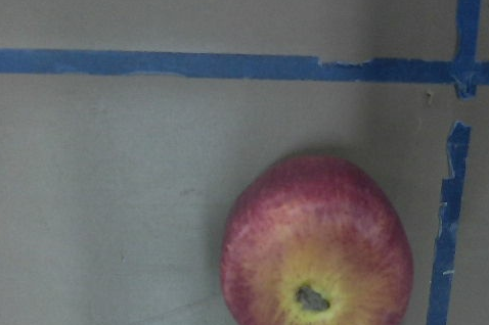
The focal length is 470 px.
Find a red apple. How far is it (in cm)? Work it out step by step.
Position in the image: (317, 272)
Opposite edges: (221, 260), (411, 260)
Size in pixels = 411 − 221 = 190 px
Real size ≈ 6.9 cm
Depth = focal length × real size ÷ size in pixels = 470 × 6.9 ÷ 190 = 17.1 cm
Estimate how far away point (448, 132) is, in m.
0.208
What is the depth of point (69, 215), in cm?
21.5
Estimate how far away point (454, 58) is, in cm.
20.1
